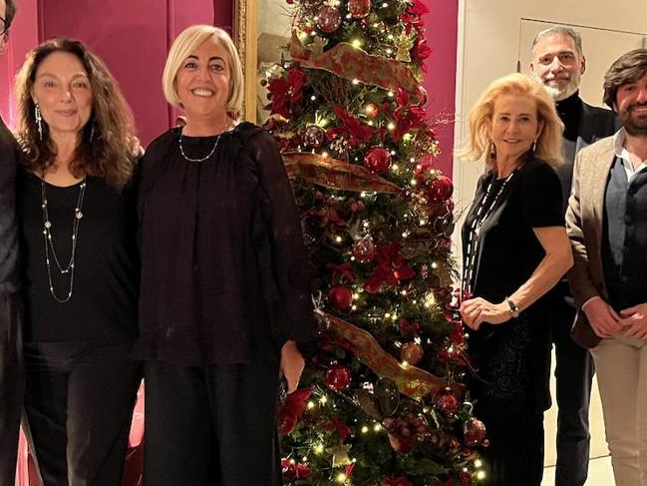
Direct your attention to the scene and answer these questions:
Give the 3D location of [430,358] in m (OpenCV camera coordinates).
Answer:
(0.32, 0.35, 2.54)

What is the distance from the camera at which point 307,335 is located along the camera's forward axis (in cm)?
219

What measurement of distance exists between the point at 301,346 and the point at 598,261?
1.05 meters

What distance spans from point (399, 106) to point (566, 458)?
1529mm

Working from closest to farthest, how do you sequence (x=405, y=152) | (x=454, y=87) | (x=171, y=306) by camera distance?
(x=171, y=306), (x=405, y=152), (x=454, y=87)

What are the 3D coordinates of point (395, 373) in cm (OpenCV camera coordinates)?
(21, 38, 244)

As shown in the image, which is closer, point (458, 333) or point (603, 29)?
point (458, 333)

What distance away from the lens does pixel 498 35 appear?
151 inches

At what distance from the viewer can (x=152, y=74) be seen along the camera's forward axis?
2866 mm

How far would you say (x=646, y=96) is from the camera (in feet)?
8.34

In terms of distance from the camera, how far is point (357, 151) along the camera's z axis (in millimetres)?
2467

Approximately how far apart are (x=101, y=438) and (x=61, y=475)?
23cm

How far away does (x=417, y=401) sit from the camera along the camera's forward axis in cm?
254

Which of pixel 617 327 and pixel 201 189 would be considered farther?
pixel 617 327

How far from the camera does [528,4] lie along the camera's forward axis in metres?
3.92

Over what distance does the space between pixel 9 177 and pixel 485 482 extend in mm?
1702

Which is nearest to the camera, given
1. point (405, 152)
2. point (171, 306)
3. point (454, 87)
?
point (171, 306)

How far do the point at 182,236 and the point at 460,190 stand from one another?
6.39 ft

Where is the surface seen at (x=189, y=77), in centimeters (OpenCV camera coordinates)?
(-34, -42, 217)

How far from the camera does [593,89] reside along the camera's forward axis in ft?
13.5

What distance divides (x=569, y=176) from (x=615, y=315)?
673 millimetres

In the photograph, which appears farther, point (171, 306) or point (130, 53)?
point (130, 53)

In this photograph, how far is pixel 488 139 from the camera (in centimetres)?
268
